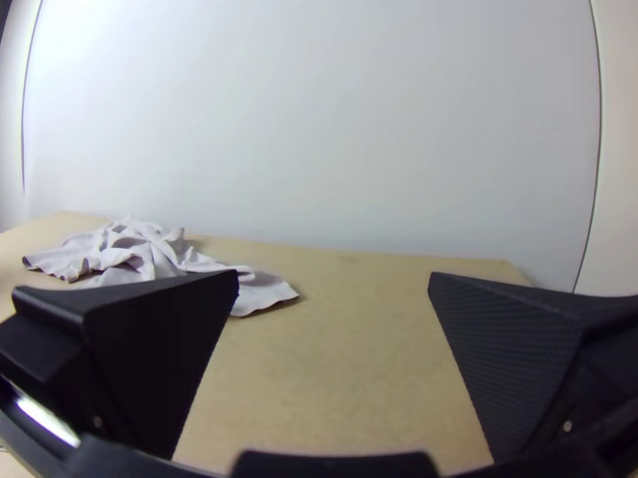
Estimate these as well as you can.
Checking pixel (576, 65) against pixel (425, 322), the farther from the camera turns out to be pixel (576, 65).
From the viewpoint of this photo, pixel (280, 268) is 49 centimetres away.
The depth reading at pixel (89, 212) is 71 centimetres.
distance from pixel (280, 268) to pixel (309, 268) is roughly 5 centimetres
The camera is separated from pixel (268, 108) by 55 centimetres.
